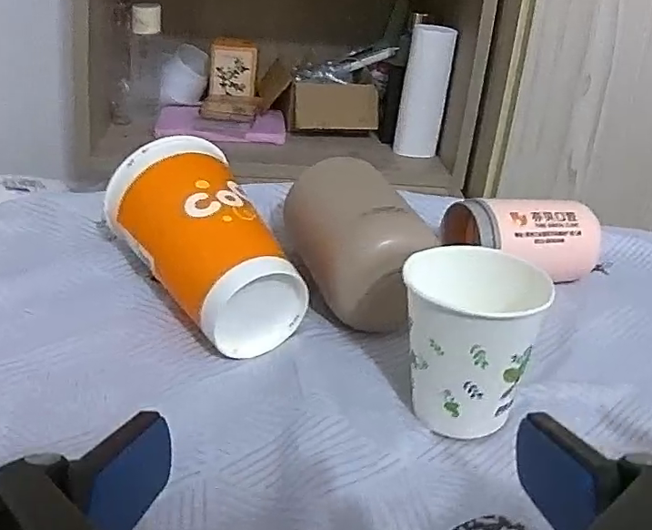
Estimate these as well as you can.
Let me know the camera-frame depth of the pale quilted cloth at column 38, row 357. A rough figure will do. Somewhere near 35 centimetres.
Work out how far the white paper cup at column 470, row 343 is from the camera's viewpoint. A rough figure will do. 30 centimetres from the camera.
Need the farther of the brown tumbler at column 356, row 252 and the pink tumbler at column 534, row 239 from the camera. The pink tumbler is further.
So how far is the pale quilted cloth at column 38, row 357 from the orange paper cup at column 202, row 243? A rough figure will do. Somewhere around 11 centimetres.
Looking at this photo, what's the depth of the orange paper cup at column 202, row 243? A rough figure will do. 36 centimetres or so.
